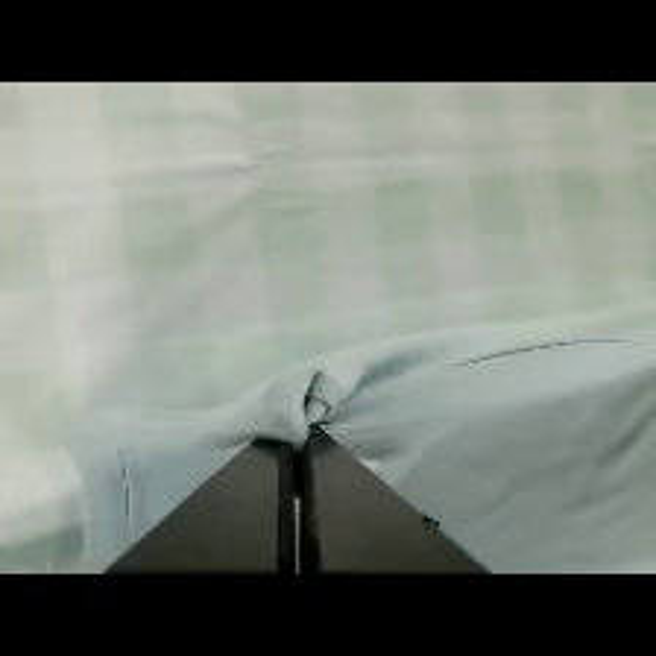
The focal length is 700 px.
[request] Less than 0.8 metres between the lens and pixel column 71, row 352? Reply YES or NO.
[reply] YES
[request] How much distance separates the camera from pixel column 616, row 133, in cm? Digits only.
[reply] 53.5
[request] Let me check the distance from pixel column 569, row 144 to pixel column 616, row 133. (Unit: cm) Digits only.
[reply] 4.9
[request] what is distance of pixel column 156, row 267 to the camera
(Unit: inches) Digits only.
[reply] 15.2
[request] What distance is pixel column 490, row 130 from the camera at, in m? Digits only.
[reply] 0.486
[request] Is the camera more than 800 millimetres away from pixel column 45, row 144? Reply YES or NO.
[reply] NO
